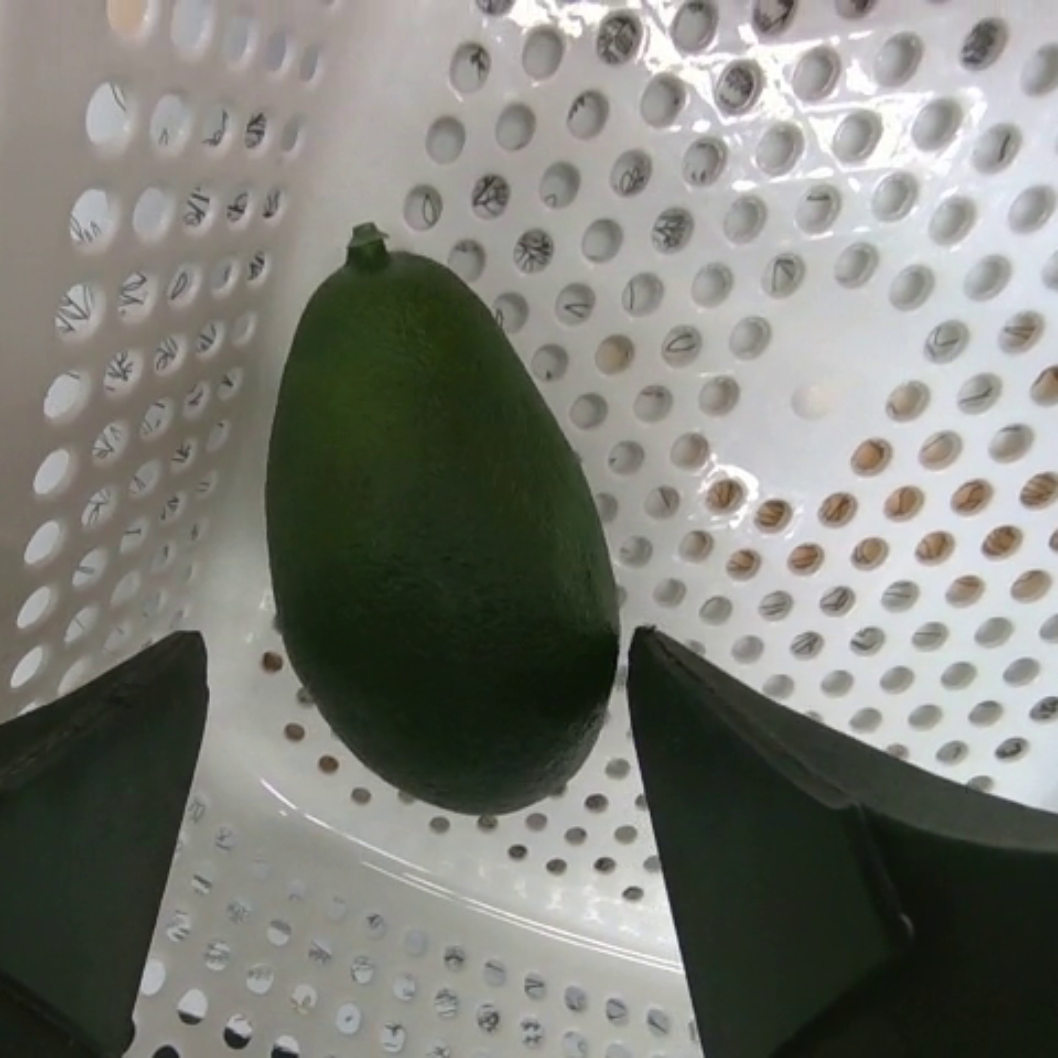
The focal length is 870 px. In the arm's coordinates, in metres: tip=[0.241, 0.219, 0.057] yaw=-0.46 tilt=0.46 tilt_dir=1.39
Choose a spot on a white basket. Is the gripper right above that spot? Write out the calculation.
White basket: at (792, 247)
Spot straight below the gripper: (415, 650)
Offset right in the image: about 0.061 m
Offset up in the image: about 0.064 m
Image right, in the arm's axes = (cos(yaw), sin(yaw)) = (cos(-0.46), sin(-0.46)) = (0.896, -0.444)
Image up, in the arm's axes = (-sin(yaw), cos(yaw)) = (0.444, 0.896)
Move = offset right * image right + offset up * image up = 0.061 * (0.896, -0.444) + 0.064 * (0.444, 0.896) = (0.083, 0.030) m
Goal = tip + move = (0.241, 0.219) + (0.083, 0.030) = (0.324, 0.249) m
Length of the move = sqrt(0.083^2 + 0.030^2) = 0.088 m
Lined up (within 0.02 m)? 0.088 >= 0.02, so no
